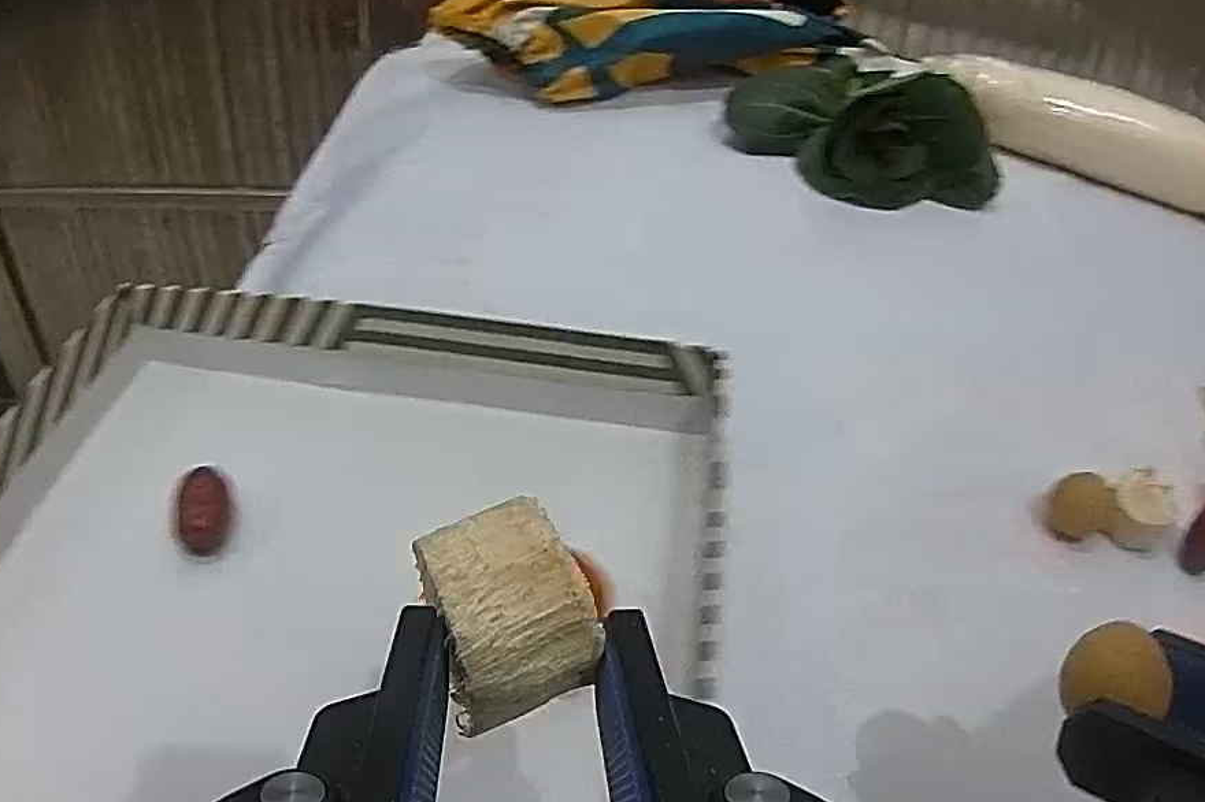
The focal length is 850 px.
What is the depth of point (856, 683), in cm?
21.8
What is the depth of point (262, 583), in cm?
24.2
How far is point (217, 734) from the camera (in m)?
0.20
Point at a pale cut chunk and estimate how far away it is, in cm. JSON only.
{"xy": [515, 604], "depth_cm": 11.1}
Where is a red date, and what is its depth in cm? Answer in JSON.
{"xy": [203, 492], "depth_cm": 24.8}
